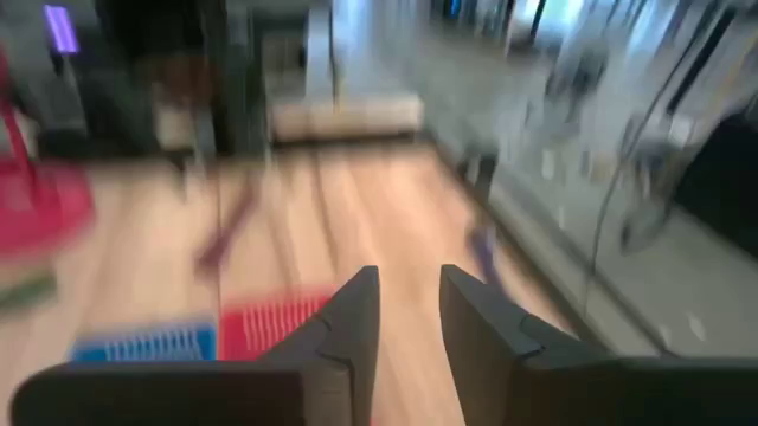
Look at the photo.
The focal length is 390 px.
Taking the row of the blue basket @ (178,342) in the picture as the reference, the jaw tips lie above it.
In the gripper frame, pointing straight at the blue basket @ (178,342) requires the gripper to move down.
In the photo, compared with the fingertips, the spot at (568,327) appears lower.
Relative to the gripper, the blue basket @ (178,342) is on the left.
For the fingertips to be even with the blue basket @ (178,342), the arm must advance 18 cm.
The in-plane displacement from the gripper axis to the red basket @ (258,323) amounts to 12 cm to the left and 17 cm down.
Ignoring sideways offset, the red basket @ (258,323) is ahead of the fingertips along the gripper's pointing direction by 21 cm.
